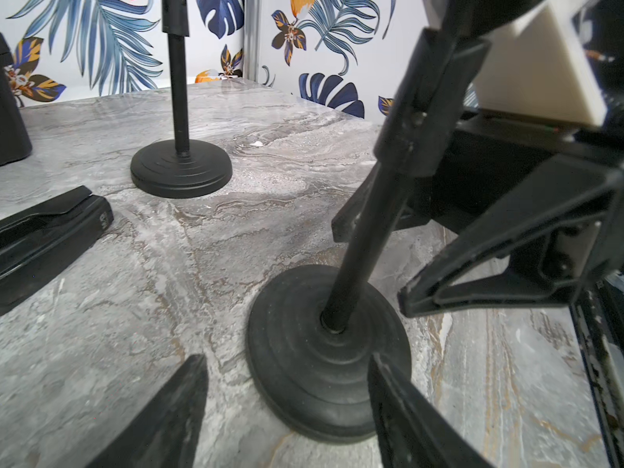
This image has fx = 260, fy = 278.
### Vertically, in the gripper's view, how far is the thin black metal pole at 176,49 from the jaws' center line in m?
up: 0.112

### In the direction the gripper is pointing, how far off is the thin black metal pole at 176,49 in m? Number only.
0.233

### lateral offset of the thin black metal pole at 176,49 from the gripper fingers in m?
left: 0.109

